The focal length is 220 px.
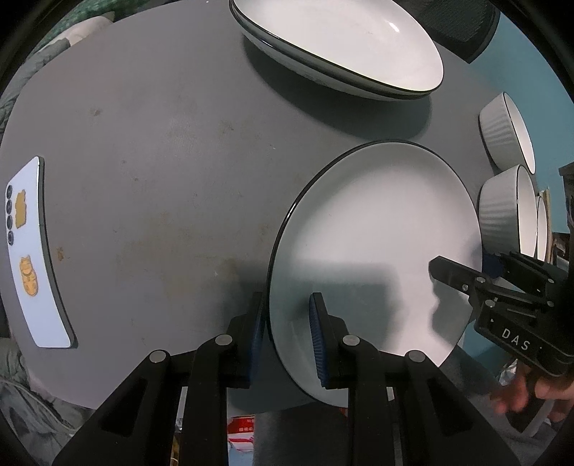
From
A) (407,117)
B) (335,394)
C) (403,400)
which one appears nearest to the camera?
(403,400)

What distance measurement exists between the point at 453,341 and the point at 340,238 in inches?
5.29

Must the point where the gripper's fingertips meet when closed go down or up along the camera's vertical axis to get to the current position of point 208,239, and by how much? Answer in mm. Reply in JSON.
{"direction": "up", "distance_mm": 35}

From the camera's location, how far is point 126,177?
107mm

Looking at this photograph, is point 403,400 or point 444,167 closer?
point 403,400

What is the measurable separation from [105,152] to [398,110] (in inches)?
8.61

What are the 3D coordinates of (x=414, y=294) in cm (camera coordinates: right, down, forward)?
(9.3, 3.9, 13.6)

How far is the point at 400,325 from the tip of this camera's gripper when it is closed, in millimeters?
87

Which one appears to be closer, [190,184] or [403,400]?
[403,400]

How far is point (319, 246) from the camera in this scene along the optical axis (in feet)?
0.38

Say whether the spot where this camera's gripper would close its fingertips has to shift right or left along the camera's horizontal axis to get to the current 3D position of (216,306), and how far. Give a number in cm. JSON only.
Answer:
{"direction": "left", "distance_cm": 4.2}

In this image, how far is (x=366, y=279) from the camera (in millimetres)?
128

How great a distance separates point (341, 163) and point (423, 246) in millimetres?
87

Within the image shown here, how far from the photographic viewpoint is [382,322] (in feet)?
0.44

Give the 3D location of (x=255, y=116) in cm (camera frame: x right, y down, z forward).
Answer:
(-1.8, -7.7, 12.1)

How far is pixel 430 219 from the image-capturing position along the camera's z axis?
131 millimetres

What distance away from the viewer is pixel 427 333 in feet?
0.44

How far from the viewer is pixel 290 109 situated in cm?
12.5

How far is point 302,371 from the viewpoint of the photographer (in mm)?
111

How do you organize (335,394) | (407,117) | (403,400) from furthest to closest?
(407,117)
(335,394)
(403,400)

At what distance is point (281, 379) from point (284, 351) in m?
0.05

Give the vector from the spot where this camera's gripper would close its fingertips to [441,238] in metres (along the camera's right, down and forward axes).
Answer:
(0.117, -0.036, 0.005)

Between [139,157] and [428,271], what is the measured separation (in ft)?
0.70

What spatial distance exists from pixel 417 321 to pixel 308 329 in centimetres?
8.9

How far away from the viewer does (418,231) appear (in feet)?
0.43

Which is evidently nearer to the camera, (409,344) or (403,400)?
(403,400)

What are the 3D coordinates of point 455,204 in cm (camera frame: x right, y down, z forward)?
(12.5, -2.6, 12.5)
